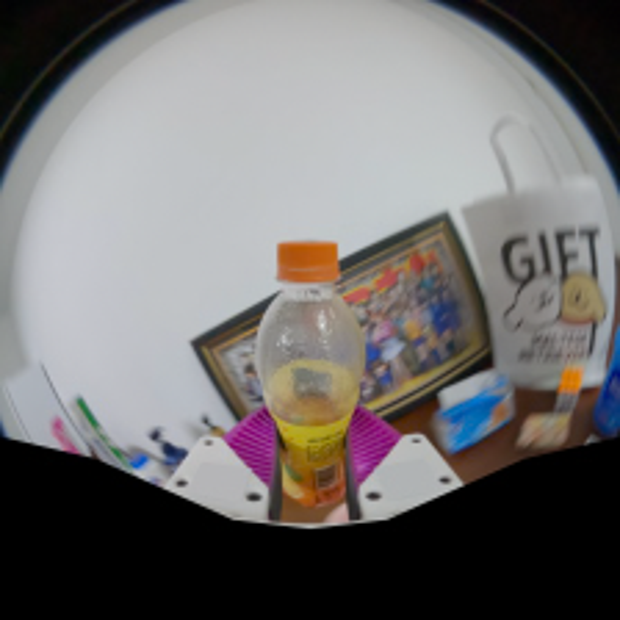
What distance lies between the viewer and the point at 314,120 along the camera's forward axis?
44.1 cm

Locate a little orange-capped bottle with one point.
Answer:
(571, 397)

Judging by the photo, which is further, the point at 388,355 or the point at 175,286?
the point at 175,286

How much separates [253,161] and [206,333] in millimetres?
395

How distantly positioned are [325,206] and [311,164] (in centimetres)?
10.5

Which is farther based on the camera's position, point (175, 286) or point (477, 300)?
point (175, 286)

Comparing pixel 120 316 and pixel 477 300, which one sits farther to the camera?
pixel 120 316

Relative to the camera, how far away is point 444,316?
451 mm

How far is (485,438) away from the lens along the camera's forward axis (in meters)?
0.280

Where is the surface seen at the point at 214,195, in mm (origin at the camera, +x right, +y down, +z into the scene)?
(-223, -261, 480)

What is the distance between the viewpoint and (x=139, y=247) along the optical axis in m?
0.502

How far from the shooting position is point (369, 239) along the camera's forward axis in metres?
0.491

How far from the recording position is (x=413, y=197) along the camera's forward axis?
46.9cm

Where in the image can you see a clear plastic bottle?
(308, 361)

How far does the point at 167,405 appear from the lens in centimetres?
57.7

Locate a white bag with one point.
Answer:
[549,278]

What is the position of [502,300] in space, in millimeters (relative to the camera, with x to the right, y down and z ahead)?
(317, -14, 307)

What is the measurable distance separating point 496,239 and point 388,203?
10.30 inches

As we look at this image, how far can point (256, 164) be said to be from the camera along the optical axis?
0.466 metres

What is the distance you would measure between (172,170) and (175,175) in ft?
0.077
